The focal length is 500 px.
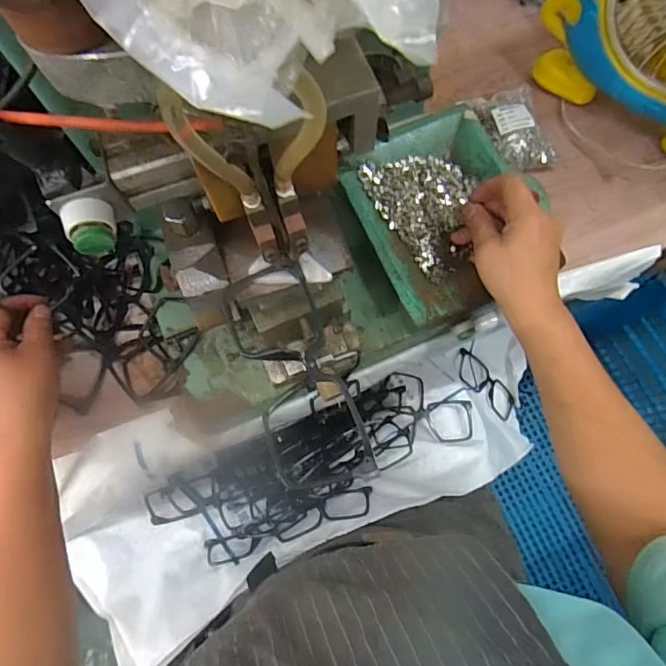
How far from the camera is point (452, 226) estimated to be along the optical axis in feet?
1.484

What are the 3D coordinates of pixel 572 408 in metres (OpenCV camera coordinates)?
(0.182, 0.057, 0.376)

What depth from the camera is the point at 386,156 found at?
1.547 ft

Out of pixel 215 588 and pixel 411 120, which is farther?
pixel 215 588

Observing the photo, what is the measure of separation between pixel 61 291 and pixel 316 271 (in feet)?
1.037

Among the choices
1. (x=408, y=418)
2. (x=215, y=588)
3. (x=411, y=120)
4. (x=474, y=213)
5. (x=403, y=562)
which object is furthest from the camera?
(x=408, y=418)

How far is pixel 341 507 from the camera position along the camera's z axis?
0.562m

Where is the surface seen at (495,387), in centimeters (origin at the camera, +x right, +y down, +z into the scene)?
(26.4, 8.8, 80.1)

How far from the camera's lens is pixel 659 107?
1.652ft

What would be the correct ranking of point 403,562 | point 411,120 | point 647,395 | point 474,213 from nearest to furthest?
point 403,562, point 474,213, point 411,120, point 647,395

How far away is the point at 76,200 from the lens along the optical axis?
234 mm

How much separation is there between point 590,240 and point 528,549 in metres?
0.348

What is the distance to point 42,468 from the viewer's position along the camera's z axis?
14.12 inches

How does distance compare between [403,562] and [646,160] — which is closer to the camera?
[403,562]

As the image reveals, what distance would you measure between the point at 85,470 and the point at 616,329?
100.3 cm

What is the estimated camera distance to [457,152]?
476 millimetres

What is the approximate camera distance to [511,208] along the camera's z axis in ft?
1.263

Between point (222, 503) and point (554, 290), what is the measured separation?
1.431 ft

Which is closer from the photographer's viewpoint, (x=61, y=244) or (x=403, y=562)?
(x=403, y=562)

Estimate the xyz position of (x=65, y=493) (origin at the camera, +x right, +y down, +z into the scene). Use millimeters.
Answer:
(-238, 143, 445)

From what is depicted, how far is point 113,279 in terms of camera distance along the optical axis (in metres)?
0.502

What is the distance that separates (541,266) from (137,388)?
378 mm

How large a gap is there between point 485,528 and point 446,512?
47mm
